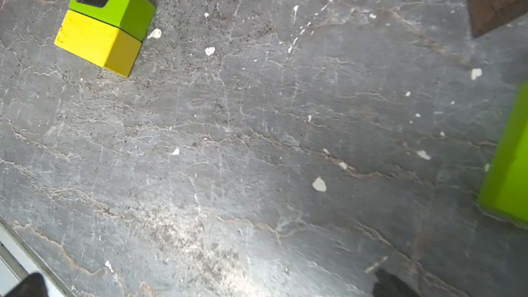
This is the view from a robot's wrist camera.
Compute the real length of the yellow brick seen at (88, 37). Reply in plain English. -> I'd put the yellow brick seen at (88, 37) at 64 millimetres.
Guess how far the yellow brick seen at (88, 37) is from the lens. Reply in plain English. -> Around 249 millimetres.
